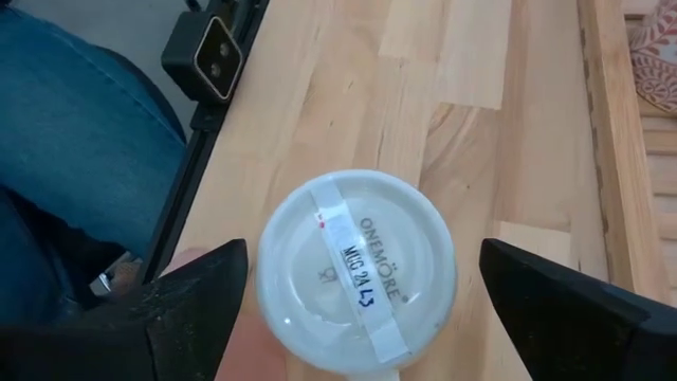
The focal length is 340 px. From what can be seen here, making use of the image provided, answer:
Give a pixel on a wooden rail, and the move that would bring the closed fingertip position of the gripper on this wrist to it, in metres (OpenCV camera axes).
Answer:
(607,138), offset (0.153, -0.051, 0.094)

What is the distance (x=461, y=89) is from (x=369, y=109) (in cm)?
6.6

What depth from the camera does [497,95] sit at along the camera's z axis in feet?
0.766

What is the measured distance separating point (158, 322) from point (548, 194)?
0.218 meters

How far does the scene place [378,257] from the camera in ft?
0.353

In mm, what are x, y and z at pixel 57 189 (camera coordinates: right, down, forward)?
(-317, -3, 384)

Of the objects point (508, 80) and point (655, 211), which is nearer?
point (655, 211)

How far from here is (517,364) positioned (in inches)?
6.96

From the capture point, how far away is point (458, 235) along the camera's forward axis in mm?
203

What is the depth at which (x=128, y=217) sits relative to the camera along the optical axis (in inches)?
15.29

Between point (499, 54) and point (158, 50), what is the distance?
1.470 metres

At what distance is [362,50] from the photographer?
0.262m

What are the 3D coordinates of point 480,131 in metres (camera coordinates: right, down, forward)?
(0.096, -0.040, 0.226)

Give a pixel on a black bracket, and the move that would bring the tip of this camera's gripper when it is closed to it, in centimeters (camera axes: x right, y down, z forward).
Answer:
[217,48], offset (-9.2, -11.7, 12.4)

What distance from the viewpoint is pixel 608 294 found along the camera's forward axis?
0.068 m

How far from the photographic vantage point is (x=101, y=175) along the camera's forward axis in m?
0.384

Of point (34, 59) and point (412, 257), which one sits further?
point (34, 59)

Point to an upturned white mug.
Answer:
(358, 269)

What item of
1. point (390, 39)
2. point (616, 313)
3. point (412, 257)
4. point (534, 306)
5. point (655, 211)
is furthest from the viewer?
point (390, 39)

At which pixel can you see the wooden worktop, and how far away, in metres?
(464, 95), 0.237 metres

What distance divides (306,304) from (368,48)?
0.711 ft
